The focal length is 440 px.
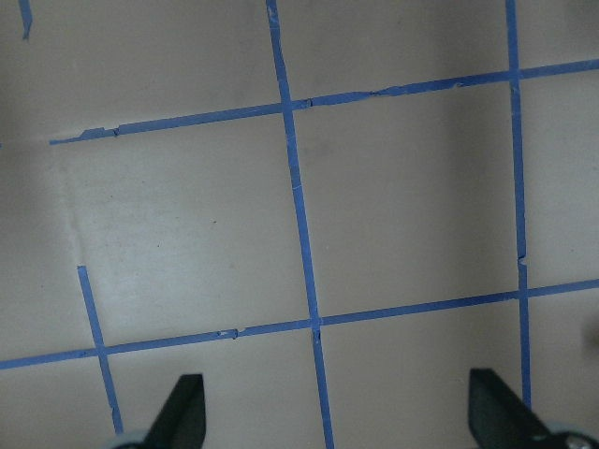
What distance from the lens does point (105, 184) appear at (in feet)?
1.527

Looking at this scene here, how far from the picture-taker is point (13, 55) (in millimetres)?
439

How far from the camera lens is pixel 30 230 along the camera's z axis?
47.2cm

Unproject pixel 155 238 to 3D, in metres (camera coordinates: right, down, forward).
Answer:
(-0.160, 0.016, 0.477)

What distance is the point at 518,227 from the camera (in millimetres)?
483

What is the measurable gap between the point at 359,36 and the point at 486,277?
296mm

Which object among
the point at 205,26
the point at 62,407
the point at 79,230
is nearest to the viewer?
the point at 205,26

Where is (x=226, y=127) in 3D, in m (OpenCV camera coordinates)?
(-0.078, -0.102, 0.457)

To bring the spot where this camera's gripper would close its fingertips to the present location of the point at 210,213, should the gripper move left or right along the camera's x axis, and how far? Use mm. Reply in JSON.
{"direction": "left", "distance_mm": 111}

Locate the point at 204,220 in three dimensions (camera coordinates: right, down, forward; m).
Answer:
(-0.106, -0.005, 0.475)

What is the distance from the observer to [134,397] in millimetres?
512

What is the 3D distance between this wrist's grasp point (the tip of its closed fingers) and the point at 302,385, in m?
0.378

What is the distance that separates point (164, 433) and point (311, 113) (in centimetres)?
38.8

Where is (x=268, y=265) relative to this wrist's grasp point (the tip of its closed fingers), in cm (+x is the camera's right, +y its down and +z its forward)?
(-4.9, -1.2, 32.5)

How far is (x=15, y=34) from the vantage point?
435 mm

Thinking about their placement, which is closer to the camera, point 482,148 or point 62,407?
point 482,148

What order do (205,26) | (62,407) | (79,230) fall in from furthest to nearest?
(62,407), (79,230), (205,26)

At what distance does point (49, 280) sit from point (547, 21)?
23.56 inches

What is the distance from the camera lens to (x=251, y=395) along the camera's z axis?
0.515 meters

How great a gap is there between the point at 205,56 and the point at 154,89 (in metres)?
0.062

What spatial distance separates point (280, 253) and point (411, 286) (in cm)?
15.3

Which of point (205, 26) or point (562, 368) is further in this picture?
point (562, 368)

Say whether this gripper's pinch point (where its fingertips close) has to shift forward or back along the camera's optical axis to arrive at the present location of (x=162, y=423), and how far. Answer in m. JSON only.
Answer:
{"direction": "back", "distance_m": 0.046}

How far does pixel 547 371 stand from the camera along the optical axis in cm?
51.6

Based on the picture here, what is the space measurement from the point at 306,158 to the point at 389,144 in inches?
3.54

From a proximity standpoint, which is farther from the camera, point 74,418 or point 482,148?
point 74,418

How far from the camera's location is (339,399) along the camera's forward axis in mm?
518
